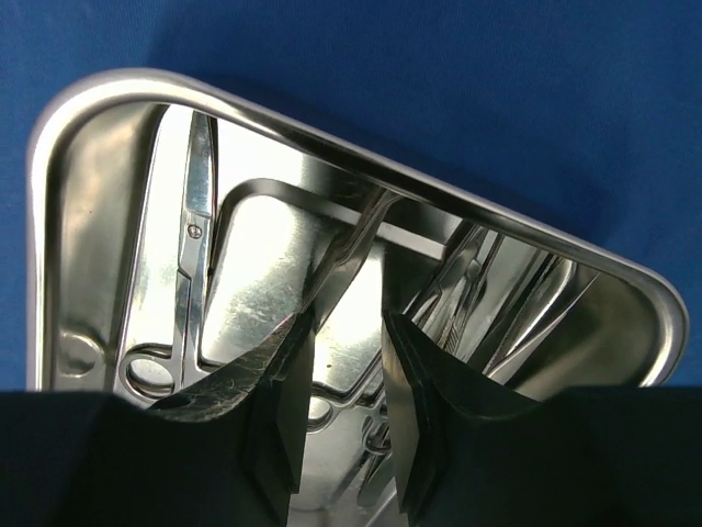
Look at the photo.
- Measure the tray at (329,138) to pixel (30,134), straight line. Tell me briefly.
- Roughly 3.9 inches.
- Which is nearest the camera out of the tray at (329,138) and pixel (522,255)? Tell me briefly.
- It's the tray at (329,138).
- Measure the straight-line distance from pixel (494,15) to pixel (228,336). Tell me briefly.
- Around 5.3 inches.
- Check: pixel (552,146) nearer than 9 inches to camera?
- yes
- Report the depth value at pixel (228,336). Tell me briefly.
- That's 6.4 inches.
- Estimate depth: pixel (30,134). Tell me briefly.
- Maybe 4.9 inches.
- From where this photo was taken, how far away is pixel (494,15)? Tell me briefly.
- Approximately 4.1 inches.
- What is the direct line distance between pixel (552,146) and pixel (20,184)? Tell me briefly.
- approx 6.3 inches
